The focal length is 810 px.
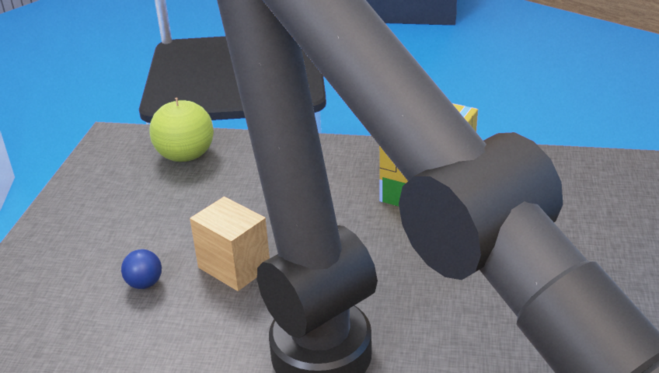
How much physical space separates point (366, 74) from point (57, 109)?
2560 mm

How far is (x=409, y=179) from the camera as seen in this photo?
50.5 centimetres

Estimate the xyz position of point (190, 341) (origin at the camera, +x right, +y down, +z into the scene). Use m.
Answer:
(-0.130, 0.144, 0.751)

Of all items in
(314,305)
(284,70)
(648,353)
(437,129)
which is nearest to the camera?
(648,353)

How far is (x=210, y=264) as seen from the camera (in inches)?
32.20

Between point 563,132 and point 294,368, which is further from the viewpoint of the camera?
point 563,132

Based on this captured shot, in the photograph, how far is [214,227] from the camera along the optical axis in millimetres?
788

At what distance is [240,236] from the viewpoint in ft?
2.551

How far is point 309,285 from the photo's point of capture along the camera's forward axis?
2.085 feet

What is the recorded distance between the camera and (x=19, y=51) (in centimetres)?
327.4

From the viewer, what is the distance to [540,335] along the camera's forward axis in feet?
1.477

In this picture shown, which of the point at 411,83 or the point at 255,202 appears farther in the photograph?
the point at 255,202

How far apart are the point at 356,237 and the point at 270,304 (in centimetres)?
9.2

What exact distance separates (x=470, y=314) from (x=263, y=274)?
218 millimetres

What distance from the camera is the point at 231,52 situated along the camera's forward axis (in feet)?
1.921

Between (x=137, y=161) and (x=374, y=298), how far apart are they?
388mm

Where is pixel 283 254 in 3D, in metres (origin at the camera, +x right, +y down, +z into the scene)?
(-0.037, 0.054, 0.647)
